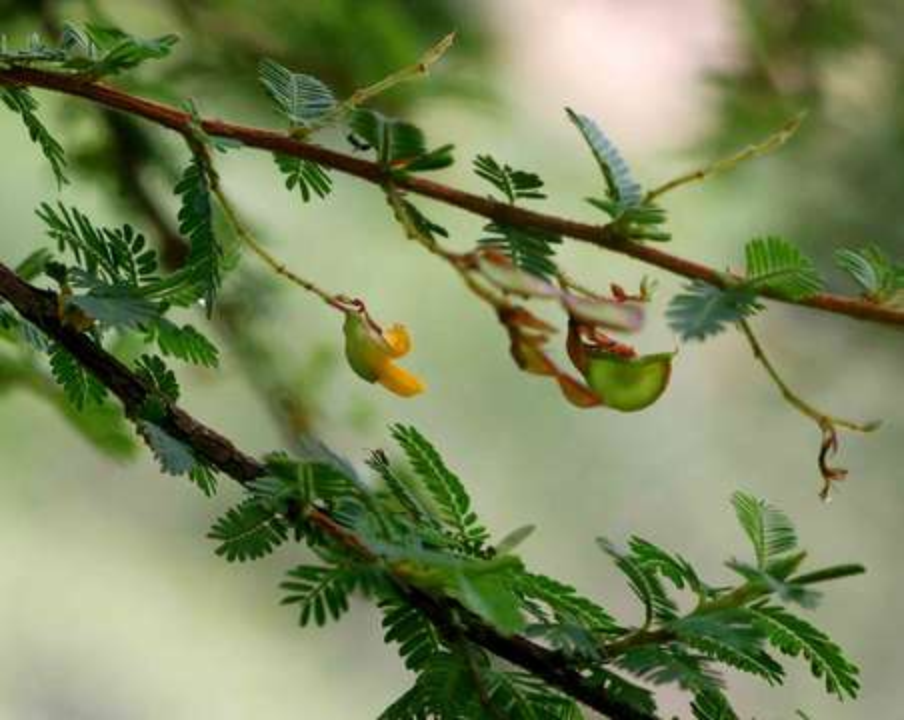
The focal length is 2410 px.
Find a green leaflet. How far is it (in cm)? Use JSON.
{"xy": [811, 649], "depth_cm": 33.4}
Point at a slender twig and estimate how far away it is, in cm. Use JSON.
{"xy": [809, 413], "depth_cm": 33.3}
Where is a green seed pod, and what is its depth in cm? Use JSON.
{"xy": [629, 379], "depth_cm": 32.3}
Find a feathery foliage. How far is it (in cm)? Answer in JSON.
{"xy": [199, 235], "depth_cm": 34.3}
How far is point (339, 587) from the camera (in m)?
0.31
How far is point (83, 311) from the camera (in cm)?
33.4
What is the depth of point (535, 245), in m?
0.33
